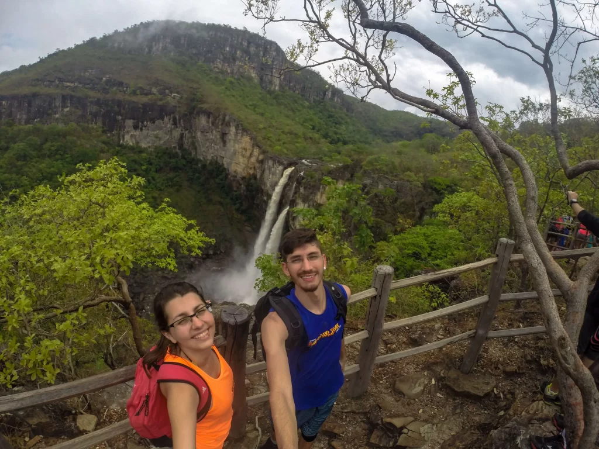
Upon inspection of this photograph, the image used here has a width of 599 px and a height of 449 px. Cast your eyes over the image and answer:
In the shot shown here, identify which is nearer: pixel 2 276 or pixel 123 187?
pixel 2 276

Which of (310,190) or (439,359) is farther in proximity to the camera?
(310,190)

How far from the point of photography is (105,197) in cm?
429

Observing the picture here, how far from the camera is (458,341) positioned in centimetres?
367

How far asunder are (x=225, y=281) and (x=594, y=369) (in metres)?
26.7

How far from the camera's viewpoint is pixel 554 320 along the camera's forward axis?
2.02m

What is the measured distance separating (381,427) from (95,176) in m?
4.69

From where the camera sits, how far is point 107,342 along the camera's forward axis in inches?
245

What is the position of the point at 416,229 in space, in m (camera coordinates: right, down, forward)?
(3.94, 0.17, 12.00)

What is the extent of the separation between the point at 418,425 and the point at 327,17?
3.98 metres

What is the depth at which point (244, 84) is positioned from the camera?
196 ft

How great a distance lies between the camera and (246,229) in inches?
1412

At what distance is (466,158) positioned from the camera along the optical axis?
21.5ft

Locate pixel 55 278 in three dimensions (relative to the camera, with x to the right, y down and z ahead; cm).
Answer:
(-285, 63, 414)

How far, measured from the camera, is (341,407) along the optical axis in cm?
335

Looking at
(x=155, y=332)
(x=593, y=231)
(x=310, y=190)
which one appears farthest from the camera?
(x=310, y=190)

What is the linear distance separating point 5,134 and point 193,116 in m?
18.9

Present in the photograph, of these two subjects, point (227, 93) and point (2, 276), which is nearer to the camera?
point (2, 276)

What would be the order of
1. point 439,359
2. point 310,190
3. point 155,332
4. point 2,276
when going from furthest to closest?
point 310,190 > point 155,332 > point 439,359 > point 2,276

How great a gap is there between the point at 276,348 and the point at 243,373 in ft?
3.27

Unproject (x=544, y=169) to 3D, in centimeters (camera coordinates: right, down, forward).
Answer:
(398, -90, 577)

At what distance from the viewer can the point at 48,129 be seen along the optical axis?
36.7 m

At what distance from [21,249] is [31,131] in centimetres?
4195
